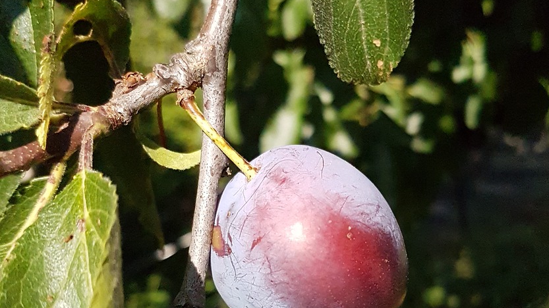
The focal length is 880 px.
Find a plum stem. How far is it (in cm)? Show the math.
Position in the image: (217, 137)
Edges: (179, 97), (253, 177)
Apparent size = √((253 - 179)² + (177 - 97)²) = 109 px
True size ≈ 2.1 cm
Depth = focal length × true size / apparent size = 880 × 2.1 / 109 = 17.0 cm
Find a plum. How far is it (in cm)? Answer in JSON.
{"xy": [307, 248], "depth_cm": 17.0}
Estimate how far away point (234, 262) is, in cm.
17.6
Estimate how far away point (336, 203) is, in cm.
17.4
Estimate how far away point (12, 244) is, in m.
0.152
